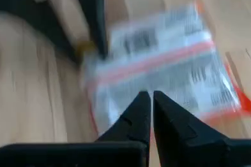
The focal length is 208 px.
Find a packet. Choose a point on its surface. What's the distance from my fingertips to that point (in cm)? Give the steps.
Where the fingertips would meet: at (152, 99), depth ≈ 10.9 cm
Packet: at (167, 70), depth ≈ 18.1 cm
Ahead = object depth - fingertip depth = 18.1 - 10.9 = 7.2 cm
Right of the fingertips ≈ 2.0 cm
Down from the fingertips ≈ -1.3 cm
Distance = sqrt(ahead^2 + right^2 + down^2) = sqrt(7.2^2 + 2.0^2 + (-1.3)^2) = 7.6 cm
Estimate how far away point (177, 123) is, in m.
0.070
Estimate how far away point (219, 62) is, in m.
0.183
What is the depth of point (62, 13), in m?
0.237
